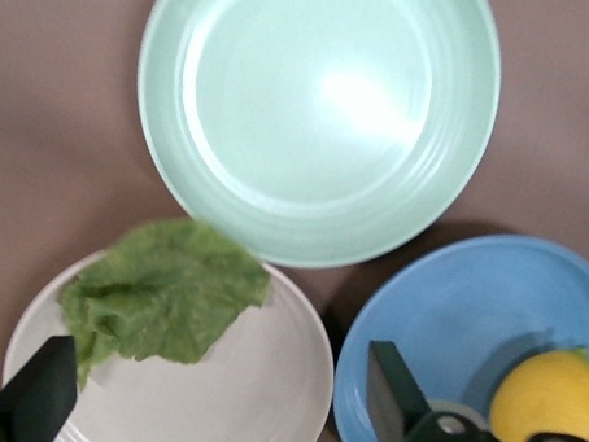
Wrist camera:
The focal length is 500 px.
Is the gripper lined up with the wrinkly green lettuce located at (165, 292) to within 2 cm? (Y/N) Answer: N
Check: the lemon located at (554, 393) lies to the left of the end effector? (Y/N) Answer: N
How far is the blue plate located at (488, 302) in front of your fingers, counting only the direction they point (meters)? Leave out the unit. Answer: 0.166
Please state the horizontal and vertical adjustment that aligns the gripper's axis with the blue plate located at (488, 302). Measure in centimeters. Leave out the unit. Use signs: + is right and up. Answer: 16.6, -3.7
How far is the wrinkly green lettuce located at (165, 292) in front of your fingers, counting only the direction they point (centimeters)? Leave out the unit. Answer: 12.9
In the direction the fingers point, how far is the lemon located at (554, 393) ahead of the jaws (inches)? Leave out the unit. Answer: 5.1
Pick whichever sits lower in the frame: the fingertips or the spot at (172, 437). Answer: the spot at (172, 437)
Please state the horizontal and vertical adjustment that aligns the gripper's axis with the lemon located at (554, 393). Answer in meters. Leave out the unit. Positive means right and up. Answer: 0.190, -0.080
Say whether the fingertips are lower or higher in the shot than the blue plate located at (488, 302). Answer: lower
